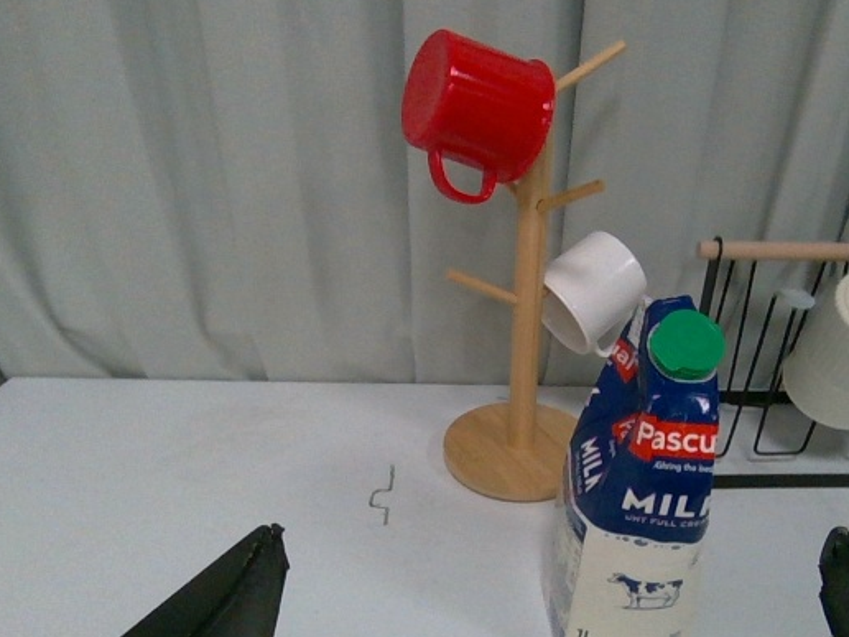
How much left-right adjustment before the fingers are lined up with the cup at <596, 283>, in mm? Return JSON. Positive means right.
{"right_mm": 74}
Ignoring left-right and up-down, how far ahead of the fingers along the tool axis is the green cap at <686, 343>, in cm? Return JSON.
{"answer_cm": 17.5}
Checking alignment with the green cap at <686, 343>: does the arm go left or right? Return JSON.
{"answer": "right"}
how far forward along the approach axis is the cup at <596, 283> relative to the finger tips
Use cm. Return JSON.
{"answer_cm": 36.5}
